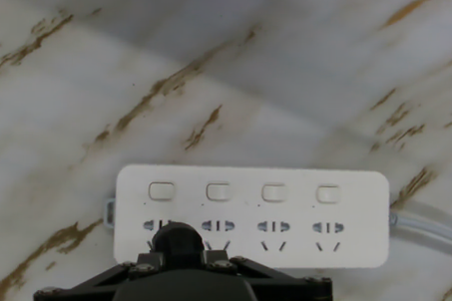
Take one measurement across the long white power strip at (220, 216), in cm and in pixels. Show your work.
Actual span ≈ 20.2 cm
Edges: (114, 213), (388, 221)
Apparent span = √((388 − 114)² + (221 − 213)²) = 274 px
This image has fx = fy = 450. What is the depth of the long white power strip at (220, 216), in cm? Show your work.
Depth = focal length × actual span ÷ apparent span = 450 × 20.2 ÷ 274 = 33.2 cm
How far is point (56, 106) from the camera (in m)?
0.338
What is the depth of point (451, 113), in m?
0.381
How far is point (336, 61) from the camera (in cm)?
36.9
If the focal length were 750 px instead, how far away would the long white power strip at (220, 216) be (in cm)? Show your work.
Depth = focal length × actual span ÷ apparent span = 750 × 20.2 ÷ 274 = 55.3 cm
